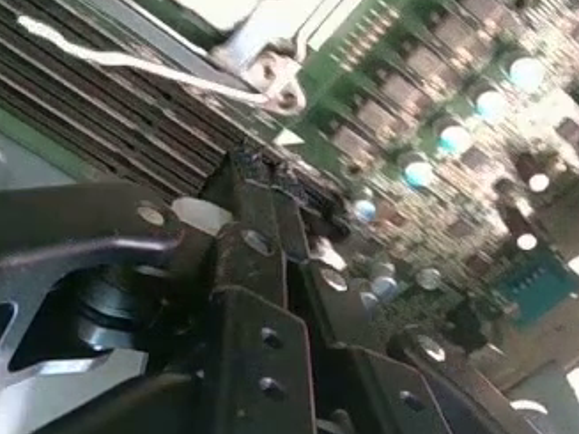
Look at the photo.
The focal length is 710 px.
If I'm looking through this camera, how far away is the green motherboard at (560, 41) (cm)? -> about 20.8 cm
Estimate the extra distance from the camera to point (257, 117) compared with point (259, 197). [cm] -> about 7.6 cm
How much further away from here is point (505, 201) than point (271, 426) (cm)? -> about 16.1 cm
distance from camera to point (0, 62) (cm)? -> about 19.7 cm
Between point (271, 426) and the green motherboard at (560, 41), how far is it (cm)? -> about 16.9 cm
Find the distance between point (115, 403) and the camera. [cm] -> about 7.7 cm
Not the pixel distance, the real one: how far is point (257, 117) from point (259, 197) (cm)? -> about 8.1 cm
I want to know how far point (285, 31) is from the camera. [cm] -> about 19.4 cm
